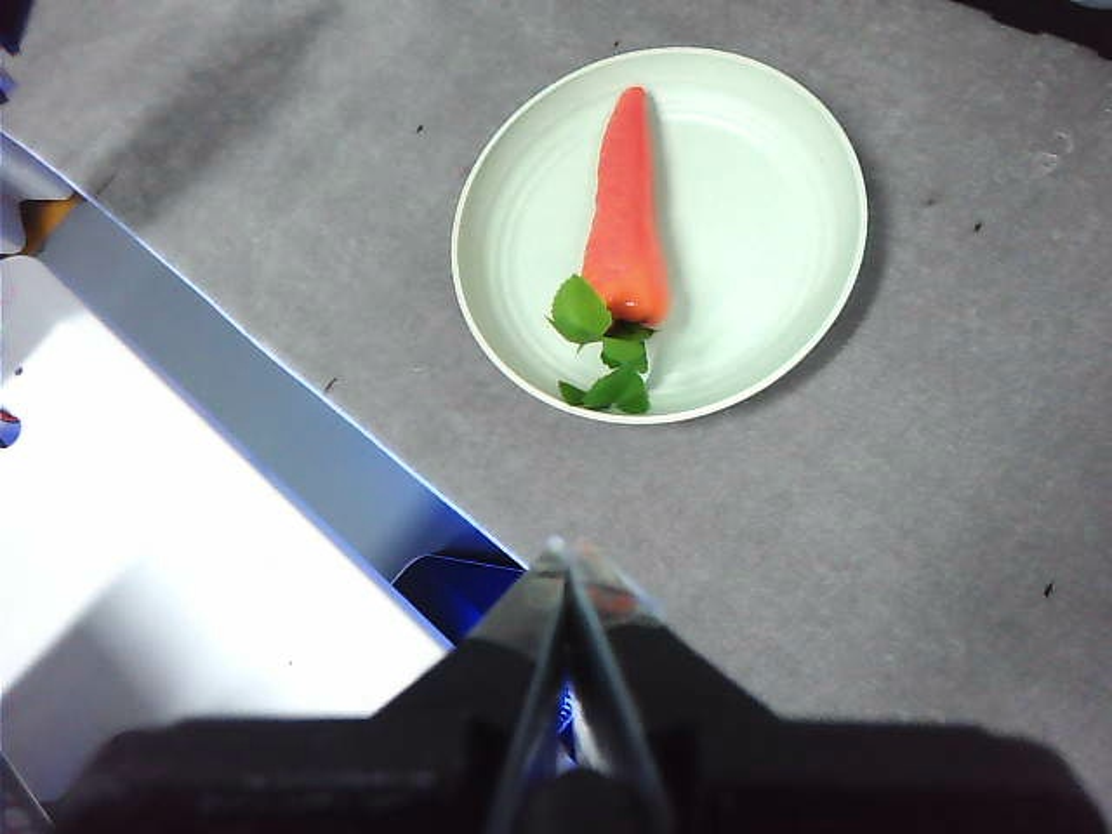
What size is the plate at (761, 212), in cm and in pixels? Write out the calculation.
Physical span: about 19.7 cm
Edge pixels: (452, 235), (864, 235)
Apparent span = 864 - 452 = 412 px
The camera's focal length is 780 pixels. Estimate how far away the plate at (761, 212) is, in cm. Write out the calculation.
Distance = focal length * physical span / apparent span = 780 * 19.7 / 412 = 37.3 cm
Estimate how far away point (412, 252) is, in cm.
43.2
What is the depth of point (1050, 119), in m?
0.372
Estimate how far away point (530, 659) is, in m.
0.092
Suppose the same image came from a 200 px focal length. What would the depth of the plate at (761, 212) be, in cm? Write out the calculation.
Distance = focal length * physical span / apparent span = 200 * 19.7 / 412 = 9.6 cm
